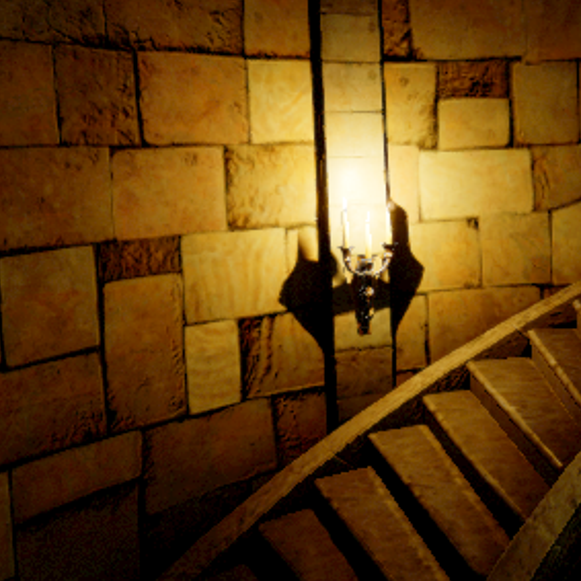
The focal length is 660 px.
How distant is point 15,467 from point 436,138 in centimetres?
361

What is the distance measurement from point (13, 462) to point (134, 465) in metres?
0.75

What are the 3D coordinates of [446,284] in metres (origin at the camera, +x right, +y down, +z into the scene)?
(1.31, -0.05, 5.42)

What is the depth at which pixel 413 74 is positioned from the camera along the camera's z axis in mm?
5093

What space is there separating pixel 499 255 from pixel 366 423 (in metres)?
1.74

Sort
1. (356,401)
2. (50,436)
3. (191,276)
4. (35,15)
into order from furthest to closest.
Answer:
(356,401) → (191,276) → (50,436) → (35,15)

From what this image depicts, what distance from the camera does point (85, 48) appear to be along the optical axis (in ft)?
14.4

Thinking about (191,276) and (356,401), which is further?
(356,401)

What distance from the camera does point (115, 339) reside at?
15.7ft

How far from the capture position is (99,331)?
15.4 ft

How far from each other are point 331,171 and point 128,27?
1694mm

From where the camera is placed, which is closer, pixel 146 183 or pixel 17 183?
pixel 17 183

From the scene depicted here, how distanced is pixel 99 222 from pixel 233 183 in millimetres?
934

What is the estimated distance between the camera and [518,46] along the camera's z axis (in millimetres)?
5014

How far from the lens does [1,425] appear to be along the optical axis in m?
4.43

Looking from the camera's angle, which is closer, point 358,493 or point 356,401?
point 358,493

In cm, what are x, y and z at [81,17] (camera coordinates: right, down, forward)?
(-130, -174, 434)

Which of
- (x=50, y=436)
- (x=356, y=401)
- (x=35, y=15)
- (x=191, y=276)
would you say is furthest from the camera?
(x=356, y=401)

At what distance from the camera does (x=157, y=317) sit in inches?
193

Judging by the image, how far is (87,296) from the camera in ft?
15.2

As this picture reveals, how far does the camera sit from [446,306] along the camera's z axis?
5.45 m

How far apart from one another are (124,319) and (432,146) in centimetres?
262

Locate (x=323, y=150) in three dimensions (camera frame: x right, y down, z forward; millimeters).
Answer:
(258, -1076, 5023)
